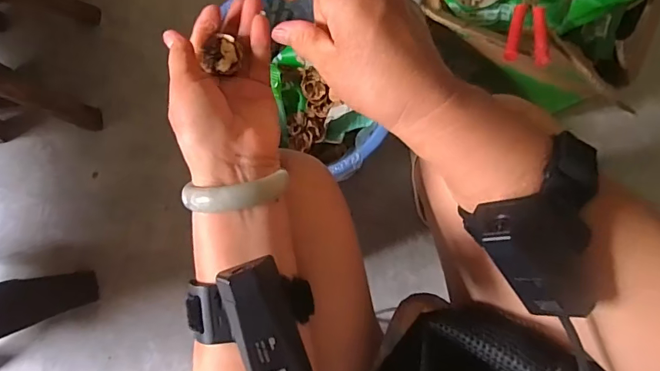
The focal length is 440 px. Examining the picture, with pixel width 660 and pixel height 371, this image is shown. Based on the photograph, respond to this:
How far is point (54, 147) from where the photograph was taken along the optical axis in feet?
2.741

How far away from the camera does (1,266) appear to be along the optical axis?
2.812 feet

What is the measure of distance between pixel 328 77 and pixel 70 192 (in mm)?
772

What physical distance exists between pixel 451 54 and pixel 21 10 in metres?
0.810

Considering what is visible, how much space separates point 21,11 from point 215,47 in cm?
71.6

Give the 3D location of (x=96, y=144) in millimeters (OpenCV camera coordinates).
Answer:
(-473, -84, 827)

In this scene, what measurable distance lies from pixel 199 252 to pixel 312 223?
0.082 metres

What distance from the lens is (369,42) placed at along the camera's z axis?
0.257 m

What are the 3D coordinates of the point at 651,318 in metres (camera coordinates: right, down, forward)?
(0.163, 0.067, 0.254)

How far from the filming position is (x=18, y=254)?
33.35 inches

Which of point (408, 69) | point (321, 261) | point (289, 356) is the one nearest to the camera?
point (289, 356)

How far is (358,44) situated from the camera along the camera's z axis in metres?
0.260

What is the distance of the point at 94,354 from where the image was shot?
2.680 feet

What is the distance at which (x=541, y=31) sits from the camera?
0.510 m

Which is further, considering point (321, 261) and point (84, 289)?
point (84, 289)

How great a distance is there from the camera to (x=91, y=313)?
2.691ft

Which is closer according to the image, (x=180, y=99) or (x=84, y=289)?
(x=180, y=99)

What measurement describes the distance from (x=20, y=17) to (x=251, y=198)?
0.831 m

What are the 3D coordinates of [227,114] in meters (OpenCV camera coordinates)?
(-0.070, -0.047, 0.283)

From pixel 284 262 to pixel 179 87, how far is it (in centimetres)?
13.7

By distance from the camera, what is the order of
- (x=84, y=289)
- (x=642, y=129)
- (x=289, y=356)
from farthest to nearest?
(x=642, y=129) > (x=84, y=289) > (x=289, y=356)

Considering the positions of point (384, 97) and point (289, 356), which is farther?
point (384, 97)

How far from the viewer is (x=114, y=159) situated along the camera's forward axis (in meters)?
0.847
